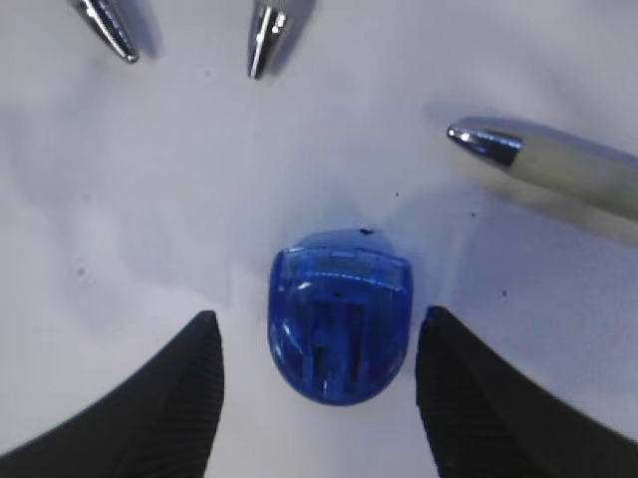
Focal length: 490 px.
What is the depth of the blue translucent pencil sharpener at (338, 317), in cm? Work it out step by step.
Actual size: about 4.1 cm
Edge pixels: (334, 404), (343, 247)
Apparent size = sqrt((343 - 334)^2 + (404 - 247)^2) = 157 px
Distance = focal length * actual size / apparent size = 490 * 4.1 / 157 = 12.8 cm
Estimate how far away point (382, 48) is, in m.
0.121
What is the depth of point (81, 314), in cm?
15.1
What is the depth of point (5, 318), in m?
0.154
